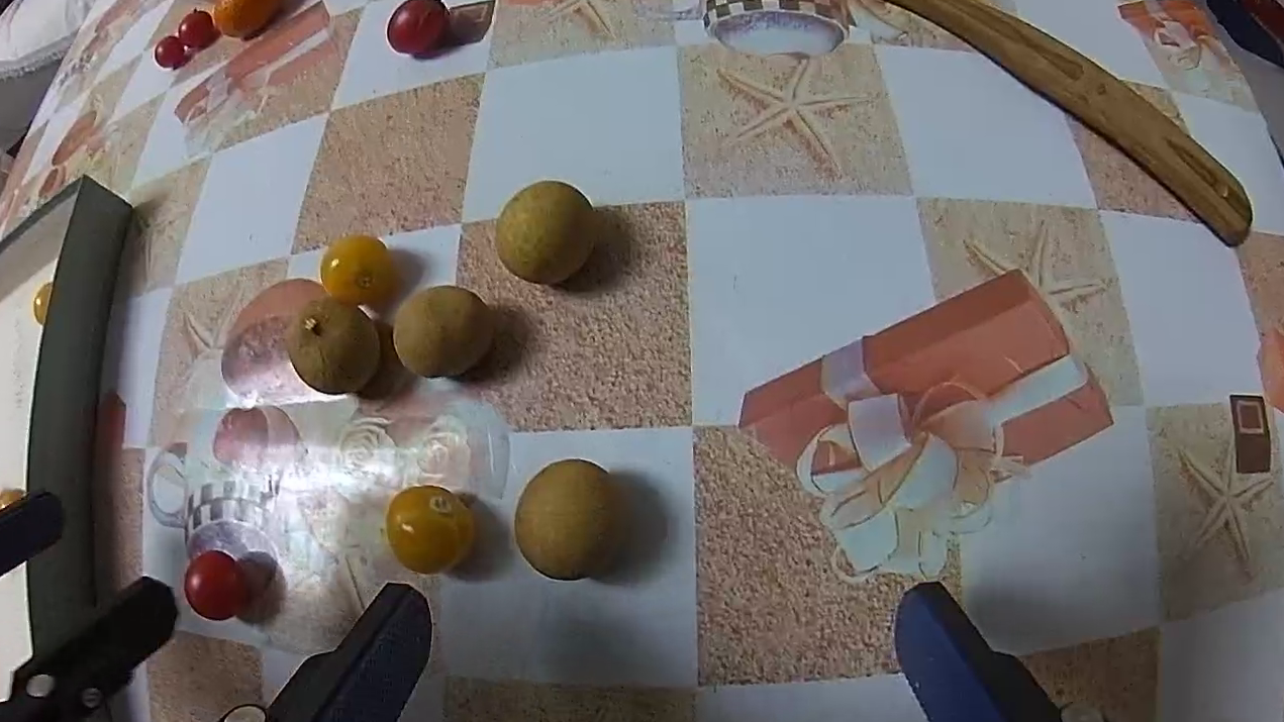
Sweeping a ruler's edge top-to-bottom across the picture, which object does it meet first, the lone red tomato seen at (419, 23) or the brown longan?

the lone red tomato

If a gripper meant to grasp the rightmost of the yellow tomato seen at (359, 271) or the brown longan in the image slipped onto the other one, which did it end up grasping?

the yellow tomato

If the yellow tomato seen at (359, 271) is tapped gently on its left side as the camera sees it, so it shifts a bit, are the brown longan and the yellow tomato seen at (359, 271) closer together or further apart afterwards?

closer together

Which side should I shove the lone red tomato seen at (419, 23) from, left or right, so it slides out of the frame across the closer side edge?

right

